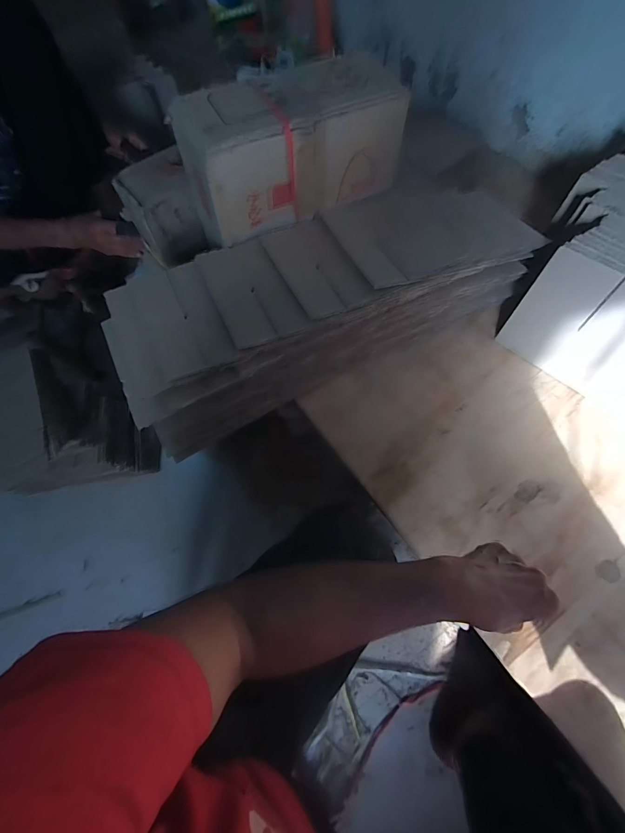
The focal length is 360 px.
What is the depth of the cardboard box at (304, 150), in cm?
48.7
